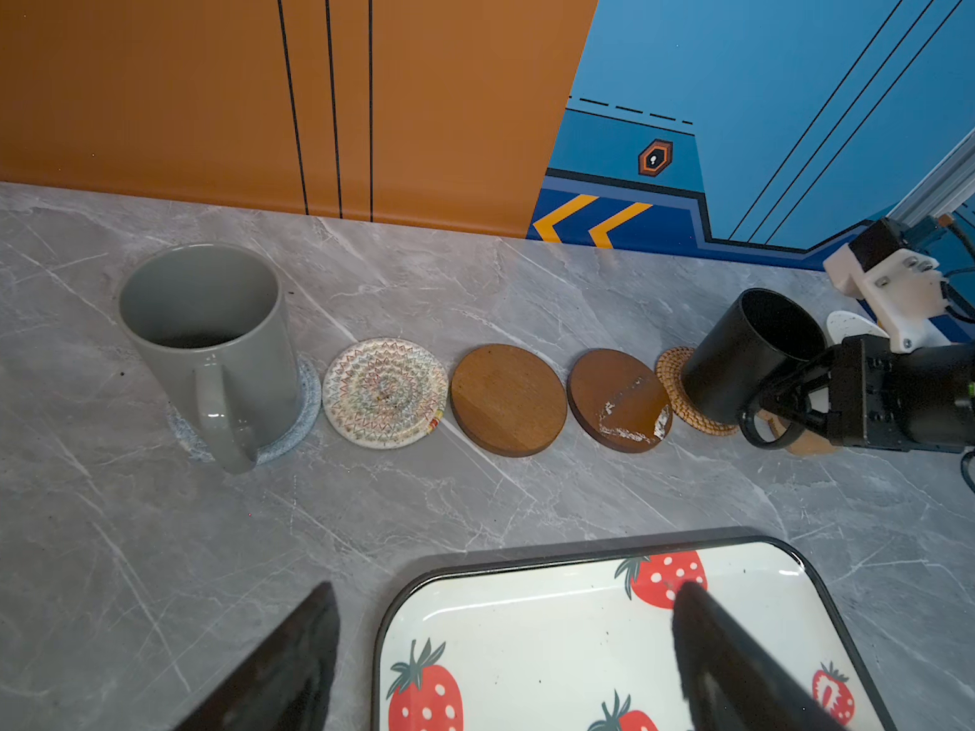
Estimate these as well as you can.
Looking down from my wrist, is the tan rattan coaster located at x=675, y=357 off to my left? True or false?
false
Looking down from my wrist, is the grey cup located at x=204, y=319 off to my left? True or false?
true
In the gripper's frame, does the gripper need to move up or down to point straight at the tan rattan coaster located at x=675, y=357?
down
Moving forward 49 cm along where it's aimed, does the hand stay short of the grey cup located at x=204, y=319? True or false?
false
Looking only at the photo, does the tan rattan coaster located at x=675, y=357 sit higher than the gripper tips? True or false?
true
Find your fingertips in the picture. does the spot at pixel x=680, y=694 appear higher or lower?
lower
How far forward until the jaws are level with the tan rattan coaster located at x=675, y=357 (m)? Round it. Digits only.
0.37
